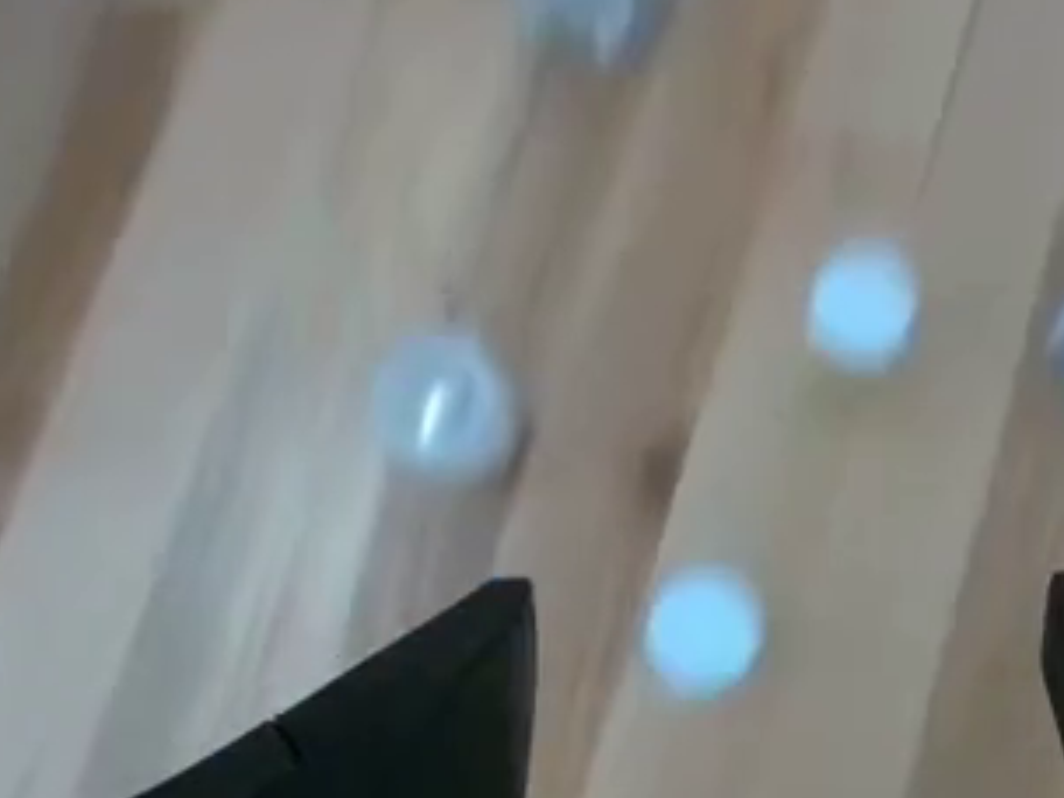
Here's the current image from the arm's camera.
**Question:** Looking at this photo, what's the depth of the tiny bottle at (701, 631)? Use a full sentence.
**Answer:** The image puts the tiny bottle at (701, 631) at a depth of 0.262m.

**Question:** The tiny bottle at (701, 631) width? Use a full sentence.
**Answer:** Side to side, the width of the tiny bottle at (701, 631) is about 0.028m.

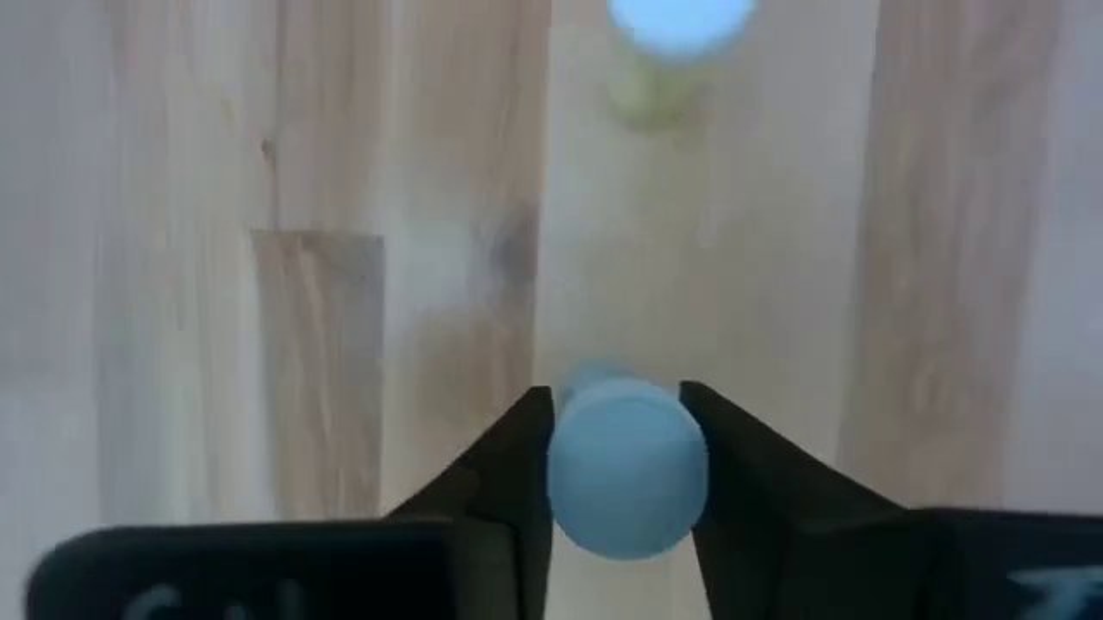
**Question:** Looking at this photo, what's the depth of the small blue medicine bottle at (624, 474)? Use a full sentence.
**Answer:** The image puts the small blue medicine bottle at (624, 474) at a depth of 0.082m.

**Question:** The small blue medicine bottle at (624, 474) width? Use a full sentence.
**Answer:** Side to side, the width of the small blue medicine bottle at (624, 474) is about 0.024m.

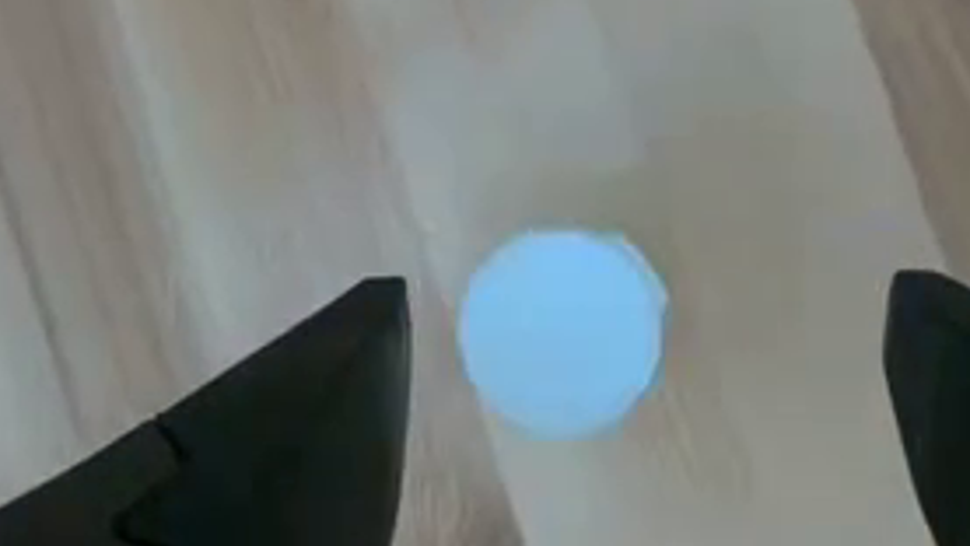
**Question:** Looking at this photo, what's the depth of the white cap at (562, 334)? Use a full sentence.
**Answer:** The image puts the white cap at (562, 334) at a depth of 0.146m.

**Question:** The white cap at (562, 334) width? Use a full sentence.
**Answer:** Side to side, the width of the white cap at (562, 334) is about 0.026m.

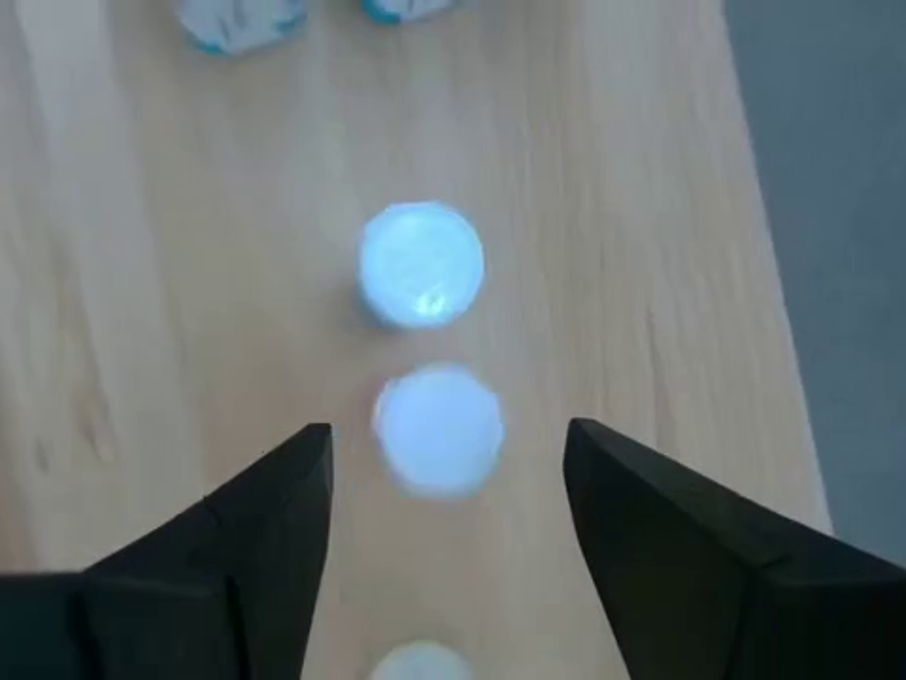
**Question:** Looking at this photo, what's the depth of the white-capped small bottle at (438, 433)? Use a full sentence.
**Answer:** The image puts the white-capped small bottle at (438, 433) at a depth of 0.129m.

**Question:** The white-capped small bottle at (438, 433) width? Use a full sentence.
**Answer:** Side to side, the width of the white-capped small bottle at (438, 433) is about 0.028m.

